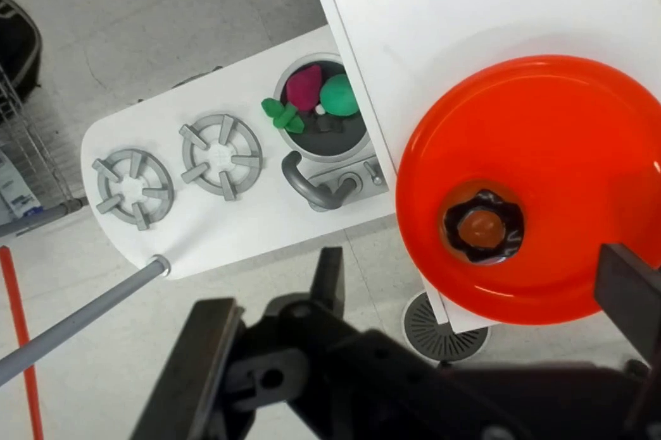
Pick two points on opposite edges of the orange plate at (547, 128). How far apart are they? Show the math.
True size: about 18.3 cm
Edge pixels: (423, 274), (657, 102)
Size in the image = sqrt((657 - 423)^2 + (274 - 102)^2) = 290 px
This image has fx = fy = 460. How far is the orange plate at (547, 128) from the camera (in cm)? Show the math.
Distance from the camera = focal length * true size / size in the image = 460 * 18.3 / 290 = 29.0 cm
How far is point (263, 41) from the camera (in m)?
1.120
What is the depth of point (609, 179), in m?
0.311
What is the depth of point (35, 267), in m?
1.401
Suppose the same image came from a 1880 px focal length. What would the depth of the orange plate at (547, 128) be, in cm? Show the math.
Distance from the camera = focal length * true size / size in the image = 1880 * 18.3 / 290 = 118.6 cm
